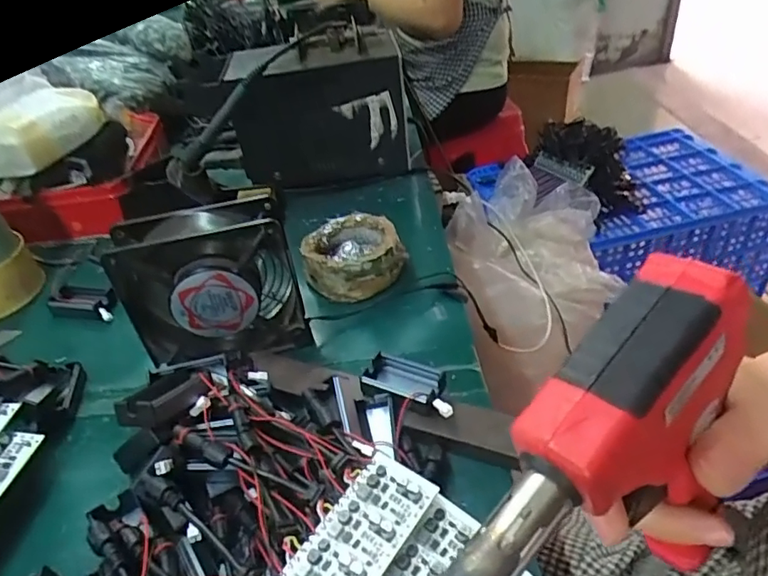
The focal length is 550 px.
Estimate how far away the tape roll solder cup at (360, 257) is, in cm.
50.5
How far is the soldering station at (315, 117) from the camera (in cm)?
63.2
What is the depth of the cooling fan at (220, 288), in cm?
42.1
